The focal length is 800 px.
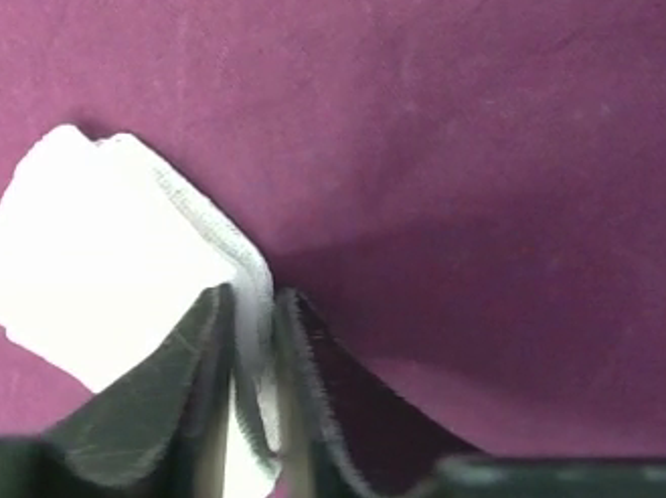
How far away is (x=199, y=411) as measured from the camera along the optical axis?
0.330ft

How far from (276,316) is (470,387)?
36 millimetres

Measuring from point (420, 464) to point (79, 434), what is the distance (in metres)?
0.034

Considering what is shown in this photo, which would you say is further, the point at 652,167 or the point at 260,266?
the point at 260,266

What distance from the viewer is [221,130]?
0.455ft

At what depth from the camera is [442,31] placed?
11.7 cm

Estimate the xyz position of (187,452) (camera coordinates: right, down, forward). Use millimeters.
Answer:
(-17, 23, 90)

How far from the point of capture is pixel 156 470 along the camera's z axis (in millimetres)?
72

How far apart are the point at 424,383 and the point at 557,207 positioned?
0.137 feet

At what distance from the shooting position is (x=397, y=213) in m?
0.133

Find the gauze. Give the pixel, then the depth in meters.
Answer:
[81,270], 0.156 meters

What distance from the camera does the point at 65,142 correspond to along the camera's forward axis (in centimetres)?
14.9

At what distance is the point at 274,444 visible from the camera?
0.158 metres

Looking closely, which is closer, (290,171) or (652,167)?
(652,167)

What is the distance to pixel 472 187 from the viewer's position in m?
0.126

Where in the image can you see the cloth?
[507,17]

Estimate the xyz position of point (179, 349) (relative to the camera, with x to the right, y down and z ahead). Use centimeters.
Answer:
(-2.2, 1.4, 11.1)
